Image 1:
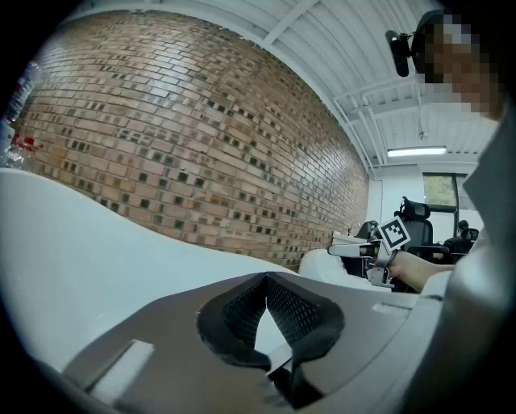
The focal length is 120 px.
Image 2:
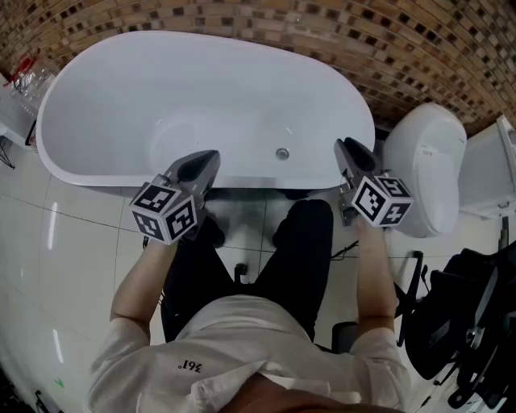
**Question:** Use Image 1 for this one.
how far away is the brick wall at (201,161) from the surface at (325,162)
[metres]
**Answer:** 1.228

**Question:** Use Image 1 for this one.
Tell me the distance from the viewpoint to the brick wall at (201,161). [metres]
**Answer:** 0.585

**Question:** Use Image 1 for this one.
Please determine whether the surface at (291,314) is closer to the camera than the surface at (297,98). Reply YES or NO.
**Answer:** YES.

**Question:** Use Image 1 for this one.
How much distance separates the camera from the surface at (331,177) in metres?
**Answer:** 1.287

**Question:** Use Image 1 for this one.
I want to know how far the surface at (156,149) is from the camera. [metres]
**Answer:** 0.457

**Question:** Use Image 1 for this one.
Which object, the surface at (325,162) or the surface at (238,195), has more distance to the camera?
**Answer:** surface at (325,162)

